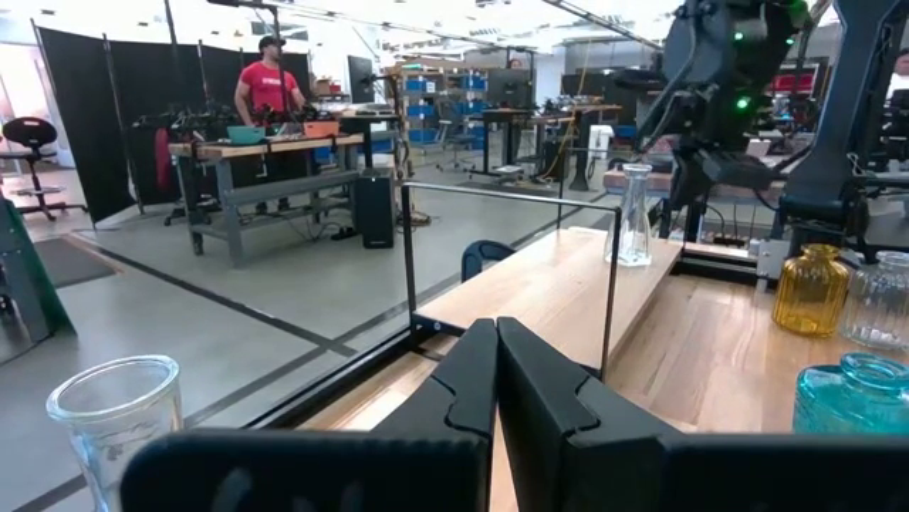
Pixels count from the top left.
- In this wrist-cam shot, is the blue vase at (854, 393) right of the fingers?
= yep
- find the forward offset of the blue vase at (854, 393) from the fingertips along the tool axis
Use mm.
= 143
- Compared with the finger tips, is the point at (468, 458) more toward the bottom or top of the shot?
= bottom
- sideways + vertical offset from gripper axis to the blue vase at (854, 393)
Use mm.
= 237 to the right, then 119 down
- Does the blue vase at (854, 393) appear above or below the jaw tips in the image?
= below
